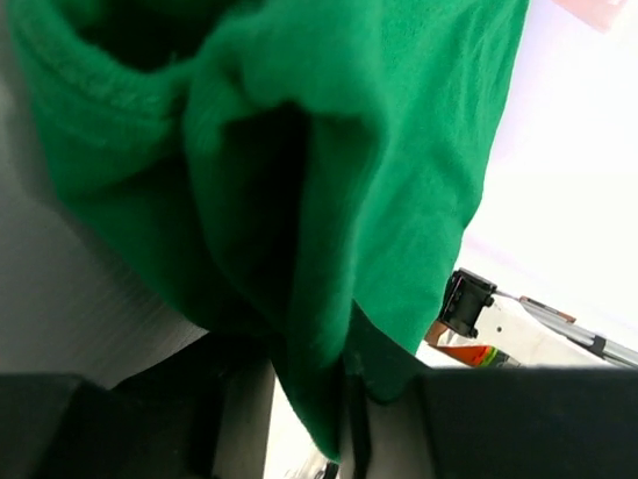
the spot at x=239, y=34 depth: 64 mm.
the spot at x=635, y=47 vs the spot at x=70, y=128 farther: The spot at x=635, y=47.
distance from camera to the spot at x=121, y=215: 77 mm.
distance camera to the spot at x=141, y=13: 69 mm.
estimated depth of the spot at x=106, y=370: 91 mm.
